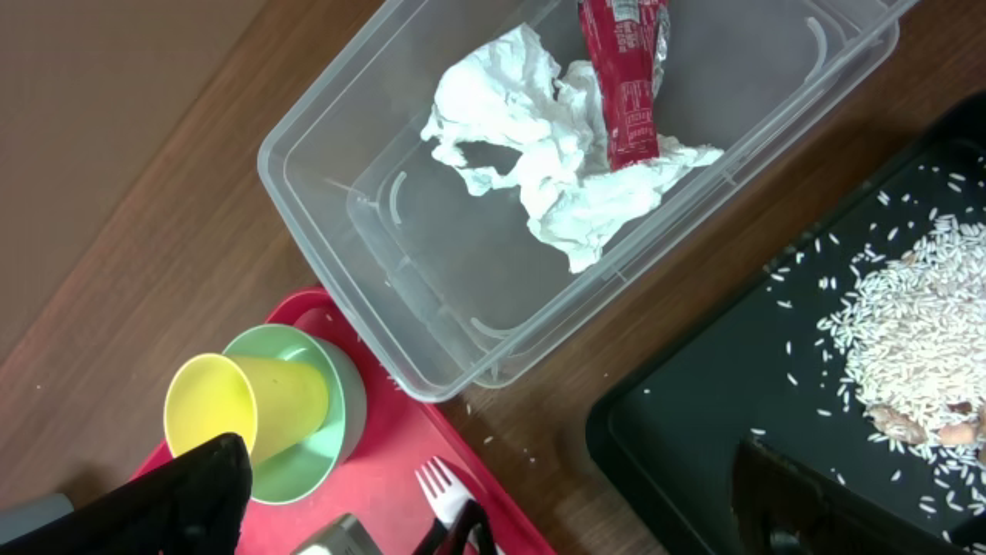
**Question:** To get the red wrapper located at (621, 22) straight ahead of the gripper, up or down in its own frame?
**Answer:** Up

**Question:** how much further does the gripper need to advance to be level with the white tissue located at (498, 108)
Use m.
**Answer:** ~0.229 meters

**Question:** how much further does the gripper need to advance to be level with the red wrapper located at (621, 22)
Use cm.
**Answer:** ~26.4 centimeters

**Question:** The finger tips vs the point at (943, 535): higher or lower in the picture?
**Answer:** Higher

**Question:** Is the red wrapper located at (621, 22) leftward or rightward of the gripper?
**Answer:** Right

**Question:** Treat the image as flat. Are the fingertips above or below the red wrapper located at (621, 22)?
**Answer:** Below

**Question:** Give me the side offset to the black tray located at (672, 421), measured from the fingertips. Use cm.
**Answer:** Right: 10.8 centimeters

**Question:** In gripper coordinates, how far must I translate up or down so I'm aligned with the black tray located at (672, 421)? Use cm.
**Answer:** Down: 13.0 centimeters

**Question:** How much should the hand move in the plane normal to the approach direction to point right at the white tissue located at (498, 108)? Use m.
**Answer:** Right: 0.004 meters, up: 0.039 meters

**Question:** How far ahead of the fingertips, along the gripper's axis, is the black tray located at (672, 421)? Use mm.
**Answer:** ~162 millimeters

